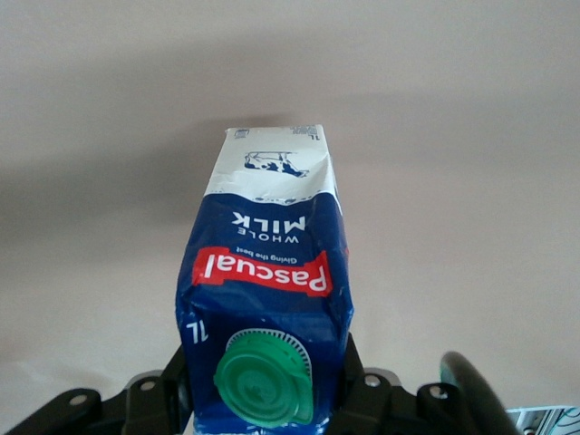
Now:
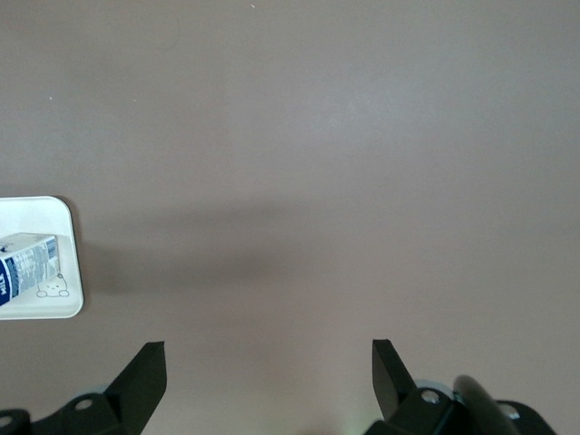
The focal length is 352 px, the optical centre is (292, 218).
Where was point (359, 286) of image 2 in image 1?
hidden
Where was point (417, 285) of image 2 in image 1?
[404, 194]
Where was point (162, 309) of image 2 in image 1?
[64, 246]
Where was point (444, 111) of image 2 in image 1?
out of view
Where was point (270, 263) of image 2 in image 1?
[193, 178]
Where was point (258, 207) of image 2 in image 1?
[156, 95]
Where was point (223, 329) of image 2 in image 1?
[150, 263]
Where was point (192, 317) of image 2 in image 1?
[107, 252]
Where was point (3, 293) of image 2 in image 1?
out of view
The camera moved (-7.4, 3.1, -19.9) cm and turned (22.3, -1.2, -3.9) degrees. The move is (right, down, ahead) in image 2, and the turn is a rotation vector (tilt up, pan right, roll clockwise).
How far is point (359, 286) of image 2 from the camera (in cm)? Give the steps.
In image 1: hidden, so can't triangulate
Estimated depth ≈ 61.1 cm
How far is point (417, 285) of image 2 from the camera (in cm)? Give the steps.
In image 1: (404, 194)
Lens distortion: small
Corrected for the turn = (404, 194) rotated by (-22.3, 1.2, 3.9) degrees = (415, 344)
Disparity in y = 344 - 285 = 59 px
Pixels from centre = 344 - 218 = 126 px
Depth = (focal length * move down - pixels from centre * move ahead) / disparity = (352 * 3.1 - 126 * (-19.9)) / 59 = (1091.2 - (-2507.4)) / 59 = 3598.6 / 59 = 61.0 cm
